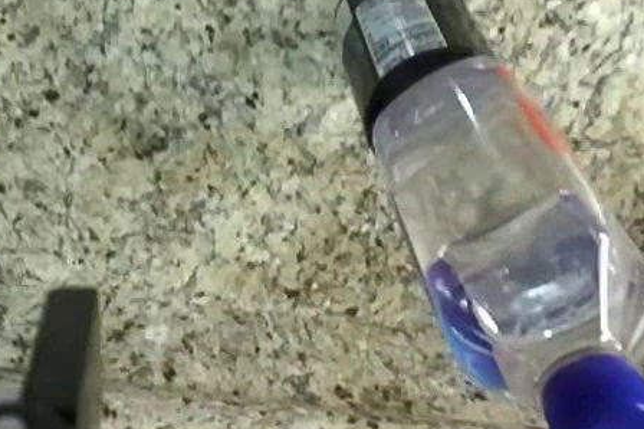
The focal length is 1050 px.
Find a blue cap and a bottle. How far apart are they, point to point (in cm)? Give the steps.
Blue cap: at (607, 421), depth ~ 28.7 cm
Bottle: at (536, 277), depth ~ 32.1 cm
Offset across the image ~ 3.8 cm
Depth offset = 32.1 - 28.7 = 3.4 cm
Distance = sqrt(offset across the image**2 + depth offset**2) = sqrt(3.8**2 + 3.4**2) = 5.1 cm
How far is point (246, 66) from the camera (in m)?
0.56
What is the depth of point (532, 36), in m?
0.55
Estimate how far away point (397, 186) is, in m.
0.39
